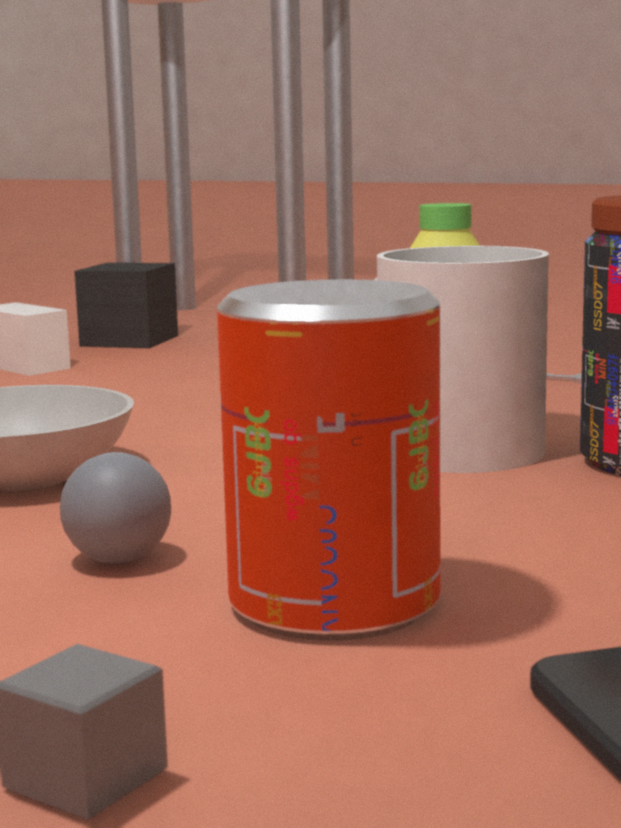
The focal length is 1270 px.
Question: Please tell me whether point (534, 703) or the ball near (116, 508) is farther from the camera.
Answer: The ball near (116, 508)

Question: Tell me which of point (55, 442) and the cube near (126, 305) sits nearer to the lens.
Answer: Point (55, 442)

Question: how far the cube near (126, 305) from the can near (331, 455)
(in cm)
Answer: Approximately 59.7 centimetres

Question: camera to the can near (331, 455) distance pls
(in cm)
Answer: Approximately 39.7 centimetres

